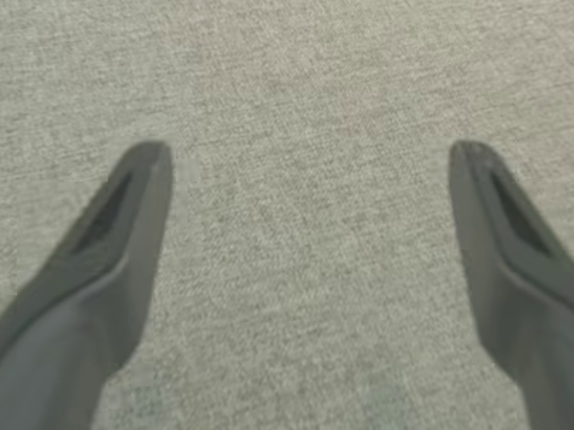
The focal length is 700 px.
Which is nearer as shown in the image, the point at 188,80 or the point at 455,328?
the point at 455,328

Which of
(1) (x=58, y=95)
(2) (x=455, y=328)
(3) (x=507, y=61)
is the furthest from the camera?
(3) (x=507, y=61)

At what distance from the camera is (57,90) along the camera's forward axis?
178 millimetres

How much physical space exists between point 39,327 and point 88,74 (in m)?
0.122

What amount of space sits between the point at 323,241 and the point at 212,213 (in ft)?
0.087

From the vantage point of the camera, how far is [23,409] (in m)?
0.068

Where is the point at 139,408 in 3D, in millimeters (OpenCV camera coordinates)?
(-28, 36, 137)

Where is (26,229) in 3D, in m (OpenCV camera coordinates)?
(-0.057, 0.003, 0.154)

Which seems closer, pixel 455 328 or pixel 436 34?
pixel 455 328

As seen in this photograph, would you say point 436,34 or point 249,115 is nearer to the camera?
point 249,115

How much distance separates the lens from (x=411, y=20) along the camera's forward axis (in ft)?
0.690

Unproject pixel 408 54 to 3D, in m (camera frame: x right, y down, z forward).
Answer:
(0.036, -0.048, 0.200)

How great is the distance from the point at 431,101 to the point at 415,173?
0.088 feet

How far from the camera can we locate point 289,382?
143 mm

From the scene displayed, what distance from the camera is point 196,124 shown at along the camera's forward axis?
0.577 ft

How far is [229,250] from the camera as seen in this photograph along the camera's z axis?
0.517 feet

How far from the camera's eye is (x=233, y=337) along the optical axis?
14.7 cm

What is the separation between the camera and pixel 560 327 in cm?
7.5

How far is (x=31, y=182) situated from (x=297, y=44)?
8.3 cm

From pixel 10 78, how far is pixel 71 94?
1.7 centimetres

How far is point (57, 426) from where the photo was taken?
0.071 metres

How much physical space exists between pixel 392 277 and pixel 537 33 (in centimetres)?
10.6

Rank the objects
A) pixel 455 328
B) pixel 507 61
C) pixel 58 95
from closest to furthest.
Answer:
1. pixel 455 328
2. pixel 58 95
3. pixel 507 61
